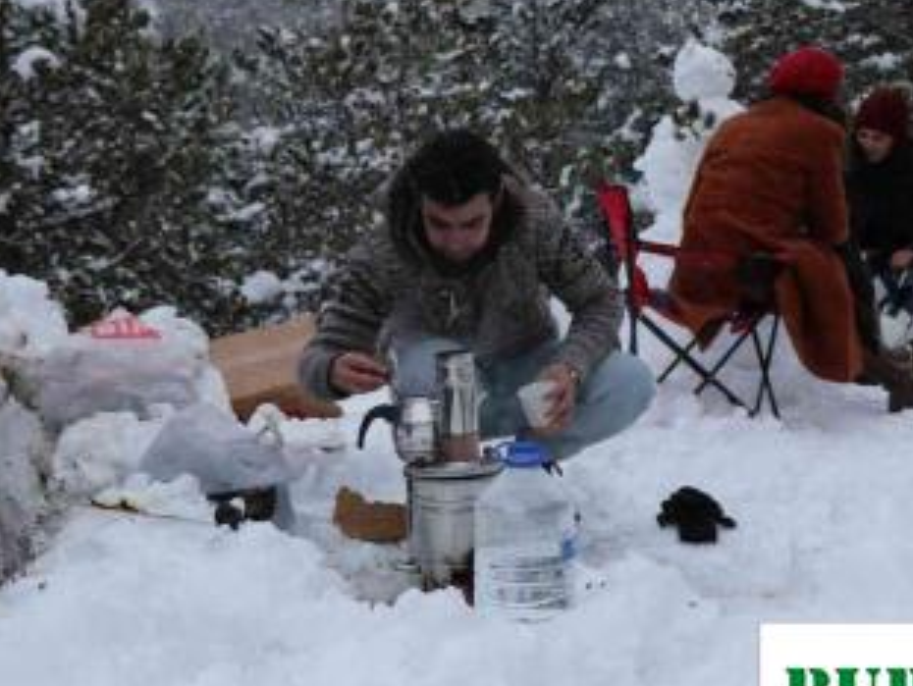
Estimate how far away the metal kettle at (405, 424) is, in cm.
355.9
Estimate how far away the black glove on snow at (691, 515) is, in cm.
393.2
